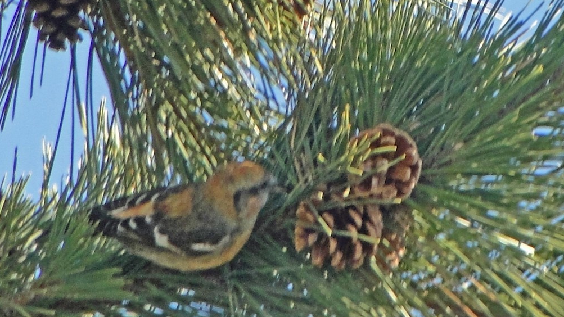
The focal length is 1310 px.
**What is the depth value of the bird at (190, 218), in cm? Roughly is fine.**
119 centimeters

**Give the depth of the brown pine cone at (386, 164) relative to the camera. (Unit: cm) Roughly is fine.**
93 centimeters

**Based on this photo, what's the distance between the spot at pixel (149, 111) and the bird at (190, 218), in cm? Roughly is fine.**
11 centimeters

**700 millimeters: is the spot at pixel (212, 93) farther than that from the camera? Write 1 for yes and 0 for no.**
1

